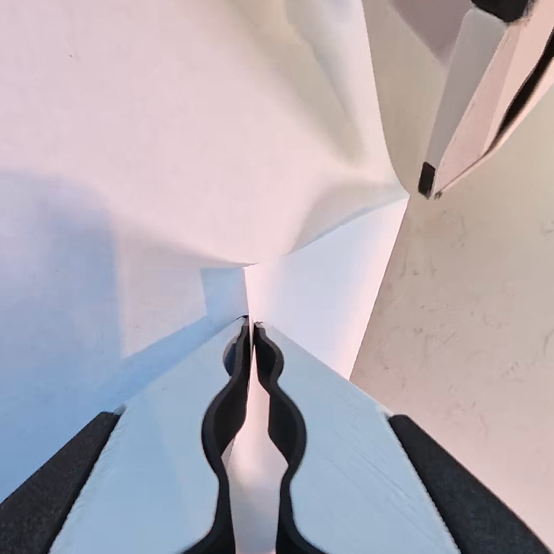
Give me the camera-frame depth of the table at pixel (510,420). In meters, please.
0.229 m.

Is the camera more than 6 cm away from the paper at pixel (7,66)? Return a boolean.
True

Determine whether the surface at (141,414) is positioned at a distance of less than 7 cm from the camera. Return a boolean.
False

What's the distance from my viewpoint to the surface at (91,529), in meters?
0.064 m.

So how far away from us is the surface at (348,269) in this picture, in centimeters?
18.7 cm.

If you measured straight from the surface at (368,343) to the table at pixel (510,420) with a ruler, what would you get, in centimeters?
10.5 cm.

